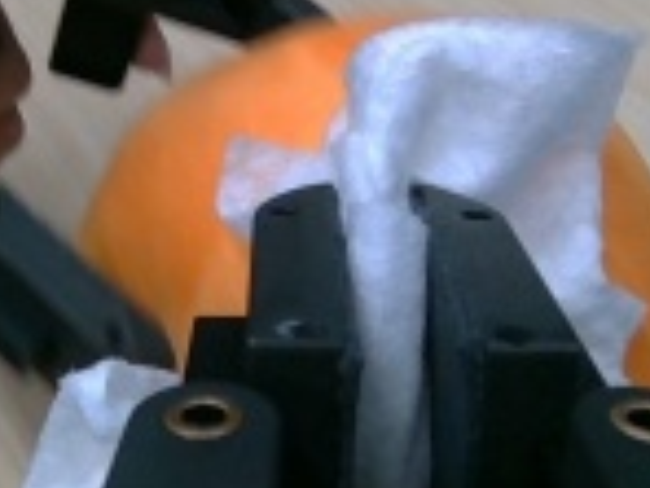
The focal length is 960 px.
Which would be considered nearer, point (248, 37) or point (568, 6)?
point (248, 37)

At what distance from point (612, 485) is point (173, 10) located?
0.149 m

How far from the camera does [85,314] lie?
0.439ft

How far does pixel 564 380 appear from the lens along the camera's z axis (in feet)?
0.244

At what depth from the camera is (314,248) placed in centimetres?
8.9

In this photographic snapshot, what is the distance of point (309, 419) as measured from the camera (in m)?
0.075

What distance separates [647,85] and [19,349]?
0.261 meters

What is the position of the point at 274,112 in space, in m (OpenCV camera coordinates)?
(-0.007, -0.018, 0.130)

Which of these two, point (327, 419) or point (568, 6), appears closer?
point (327, 419)

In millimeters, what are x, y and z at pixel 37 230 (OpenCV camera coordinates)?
(-43, -2, 140)

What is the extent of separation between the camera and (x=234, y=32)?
192 millimetres

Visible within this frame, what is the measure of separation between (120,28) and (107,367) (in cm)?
11.2

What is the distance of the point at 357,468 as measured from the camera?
90 millimetres

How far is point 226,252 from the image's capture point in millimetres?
119

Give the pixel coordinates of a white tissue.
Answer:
(476, 138)

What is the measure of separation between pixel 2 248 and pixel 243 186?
41mm

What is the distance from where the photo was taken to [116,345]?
0.432ft
